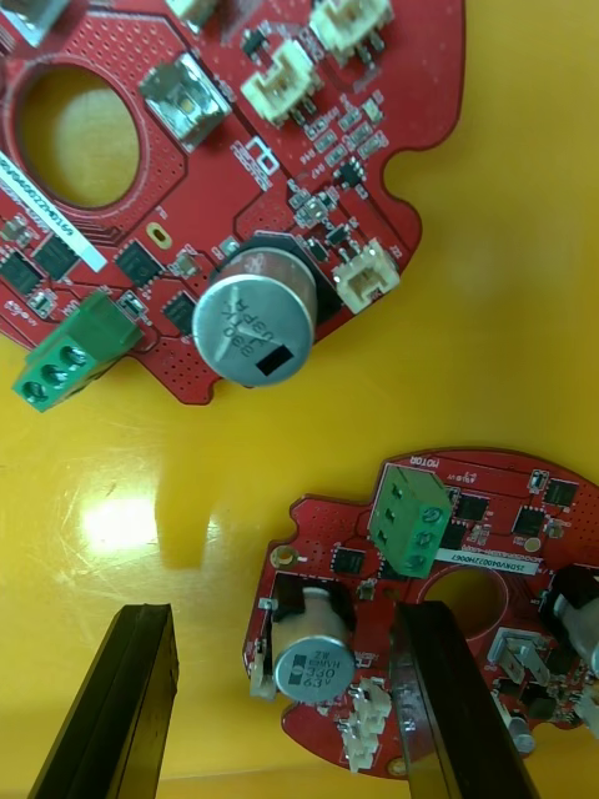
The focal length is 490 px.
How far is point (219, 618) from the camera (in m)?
0.12
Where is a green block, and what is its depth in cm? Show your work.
Location: (96, 333)
Opposite edges: (28, 401), (121, 312)
Span in pixels = sqrt((121 - 28)**2 + (401 - 312)**2) = 129 px
Physical span ~ 2.0 cm
Depth = focal length * physical span / span in pixels = 490 * 2.0 / 129 = 7.6 cm
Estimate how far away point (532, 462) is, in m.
0.10
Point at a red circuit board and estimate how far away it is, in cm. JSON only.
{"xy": [506, 487], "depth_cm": 10.1}
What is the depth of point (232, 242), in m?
0.07
